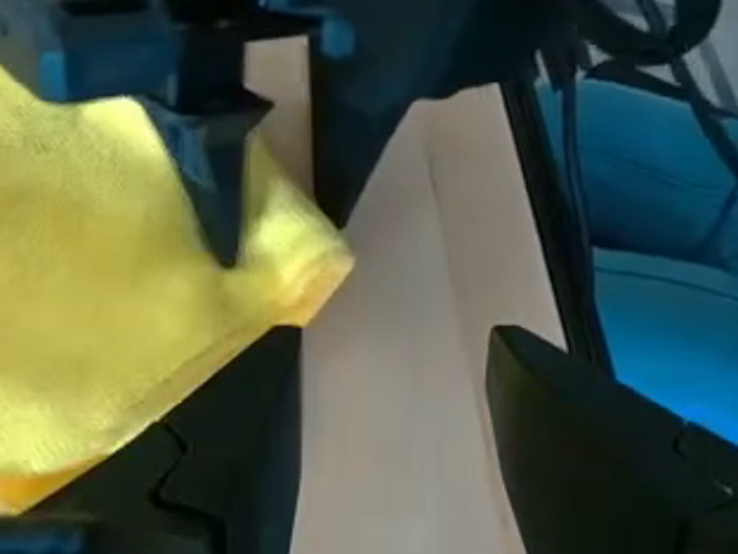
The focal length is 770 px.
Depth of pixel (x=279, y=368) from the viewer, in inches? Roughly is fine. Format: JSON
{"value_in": 3}
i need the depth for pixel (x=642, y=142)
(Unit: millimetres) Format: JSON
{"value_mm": 746}
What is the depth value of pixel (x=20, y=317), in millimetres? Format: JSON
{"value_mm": 225}
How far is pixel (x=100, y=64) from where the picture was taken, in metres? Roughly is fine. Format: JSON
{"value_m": 0.18}
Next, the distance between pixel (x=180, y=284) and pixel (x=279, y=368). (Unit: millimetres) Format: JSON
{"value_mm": 168}
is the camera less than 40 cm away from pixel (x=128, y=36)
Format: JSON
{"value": true}
